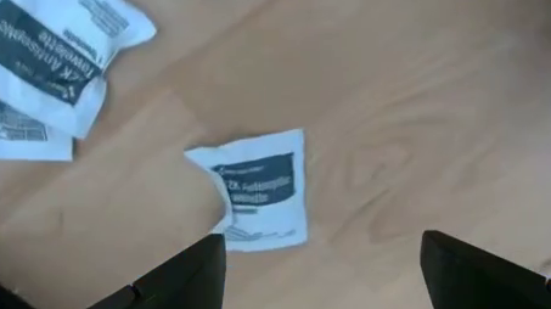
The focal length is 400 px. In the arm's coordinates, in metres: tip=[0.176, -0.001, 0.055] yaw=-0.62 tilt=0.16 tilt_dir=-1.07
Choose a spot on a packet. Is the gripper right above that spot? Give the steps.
Packet: at (253, 189)
Where the gripper would land: (287, 163)
Error right in the picture ≈ -0.014 m
Error up in the picture ≈ -0.011 m
Picture right, in the arm's axes = (cos(yaw), sin(yaw)) = (cos(-0.62), sin(-0.62)) = (0.814, -0.581)
Picture up, in the arm's axes = (-sin(yaw), cos(yaw)) = (0.581, 0.814)
Move = error right × picture right + error up × picture up = -0.014 × (0.814, -0.581) + (-0.011) × (0.581, 0.814) = (-0.018, -0.001) m
Target = tip + move = (0.176, -0.001) + (-0.018, -0.001) = (0.158, -0.002) m
Distance to move = √((-0.018)² + (-0.001)²) = 0.018 m
Lined up (within 0.02 m)? 0.018 < 0.02, so yes
